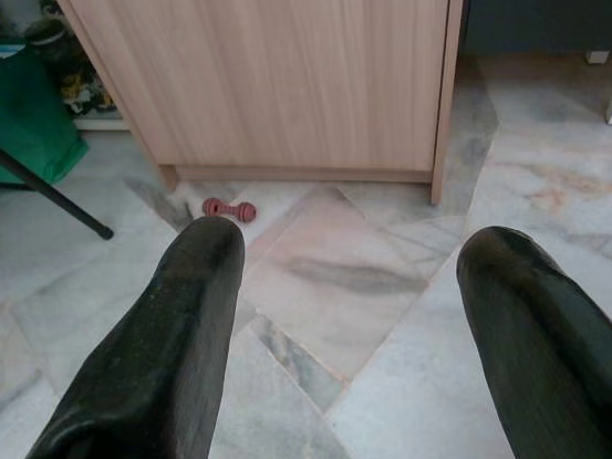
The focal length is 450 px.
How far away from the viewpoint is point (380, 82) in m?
0.68

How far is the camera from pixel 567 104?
1.00 meters

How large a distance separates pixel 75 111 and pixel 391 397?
1049mm

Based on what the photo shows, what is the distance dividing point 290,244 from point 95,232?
1.389ft

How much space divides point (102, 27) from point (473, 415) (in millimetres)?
795

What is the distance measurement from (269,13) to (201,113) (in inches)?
9.23

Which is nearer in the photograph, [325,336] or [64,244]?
[325,336]

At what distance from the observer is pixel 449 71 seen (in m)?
0.64

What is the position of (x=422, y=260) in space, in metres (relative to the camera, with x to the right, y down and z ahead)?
(0.206, 0.055, 0.785)

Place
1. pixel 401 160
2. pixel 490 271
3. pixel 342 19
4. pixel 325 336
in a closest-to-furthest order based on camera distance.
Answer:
1. pixel 490 271
2. pixel 342 19
3. pixel 325 336
4. pixel 401 160

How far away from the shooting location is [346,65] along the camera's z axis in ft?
2.18

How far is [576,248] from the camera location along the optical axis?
75.8 centimetres

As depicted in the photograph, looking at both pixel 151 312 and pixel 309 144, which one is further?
pixel 309 144

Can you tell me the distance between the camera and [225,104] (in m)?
0.77

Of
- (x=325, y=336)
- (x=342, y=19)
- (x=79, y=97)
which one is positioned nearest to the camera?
(x=342, y=19)

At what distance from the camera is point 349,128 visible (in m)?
0.76

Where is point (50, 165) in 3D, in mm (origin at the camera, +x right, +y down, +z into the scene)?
(-596, -150, 1051)

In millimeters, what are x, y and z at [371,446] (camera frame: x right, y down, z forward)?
(89, 296, 601)

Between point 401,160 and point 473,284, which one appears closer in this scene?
point 473,284

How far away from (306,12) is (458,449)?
629 mm

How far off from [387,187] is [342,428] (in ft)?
1.57

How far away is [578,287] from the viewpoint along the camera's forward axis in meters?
0.07

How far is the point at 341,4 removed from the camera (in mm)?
596
